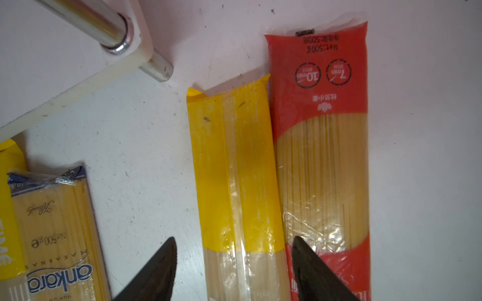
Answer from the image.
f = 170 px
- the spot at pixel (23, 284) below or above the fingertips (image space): below
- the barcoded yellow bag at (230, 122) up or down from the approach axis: up
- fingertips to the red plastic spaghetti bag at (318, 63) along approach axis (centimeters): 10
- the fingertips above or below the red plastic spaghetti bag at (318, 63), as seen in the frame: below
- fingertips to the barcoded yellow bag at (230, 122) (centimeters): 10
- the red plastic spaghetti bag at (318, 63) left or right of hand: right
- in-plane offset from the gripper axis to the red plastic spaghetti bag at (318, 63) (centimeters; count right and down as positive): 8, -8
